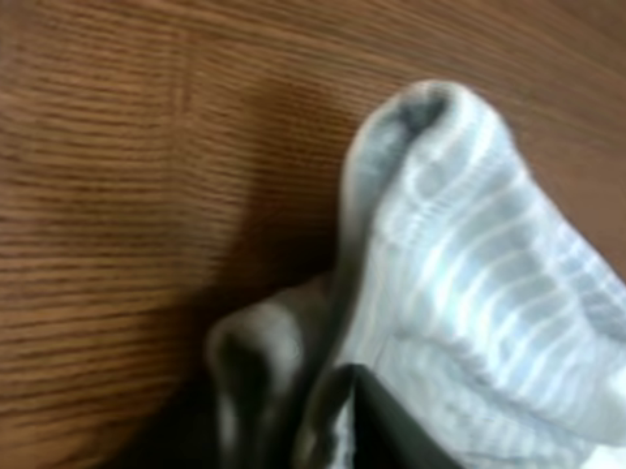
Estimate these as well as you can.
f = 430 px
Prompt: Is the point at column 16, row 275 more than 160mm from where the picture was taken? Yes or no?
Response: no

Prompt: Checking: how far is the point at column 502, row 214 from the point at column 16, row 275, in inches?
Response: about 5.1in

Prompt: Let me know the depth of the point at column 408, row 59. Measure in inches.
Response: about 5.2in

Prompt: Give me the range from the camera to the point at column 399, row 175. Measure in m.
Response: about 0.112m

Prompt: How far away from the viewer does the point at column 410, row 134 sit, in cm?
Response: about 11.4cm

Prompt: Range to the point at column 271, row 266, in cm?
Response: about 10.8cm

